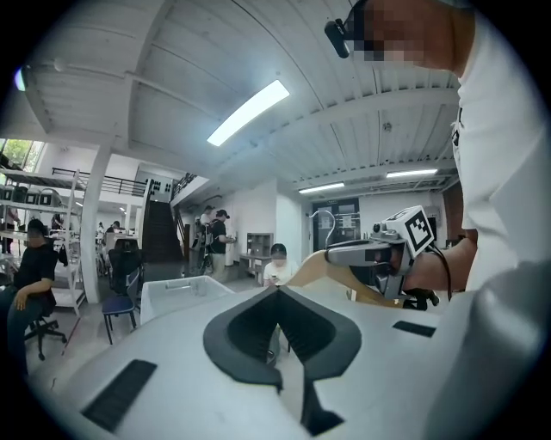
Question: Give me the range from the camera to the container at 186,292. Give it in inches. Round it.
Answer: 28 in

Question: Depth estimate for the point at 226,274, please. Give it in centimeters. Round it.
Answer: 314 cm

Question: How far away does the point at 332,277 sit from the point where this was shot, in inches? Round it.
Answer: 8 in

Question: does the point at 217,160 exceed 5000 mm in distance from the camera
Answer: no

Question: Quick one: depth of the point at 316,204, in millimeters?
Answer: 5056 mm

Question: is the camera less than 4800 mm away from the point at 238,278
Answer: yes

